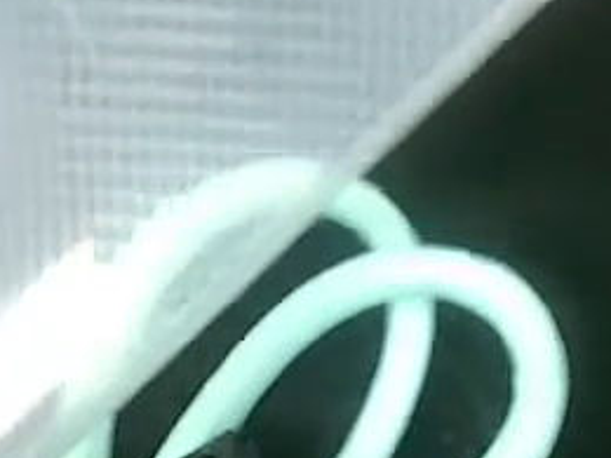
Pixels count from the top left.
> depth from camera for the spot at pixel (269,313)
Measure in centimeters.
12 cm
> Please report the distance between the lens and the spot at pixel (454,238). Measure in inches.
5 in
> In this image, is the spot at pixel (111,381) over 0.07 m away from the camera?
yes
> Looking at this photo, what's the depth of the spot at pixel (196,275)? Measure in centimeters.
12 cm
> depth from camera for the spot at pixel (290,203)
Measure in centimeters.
12 cm
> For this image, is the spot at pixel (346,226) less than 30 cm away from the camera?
yes
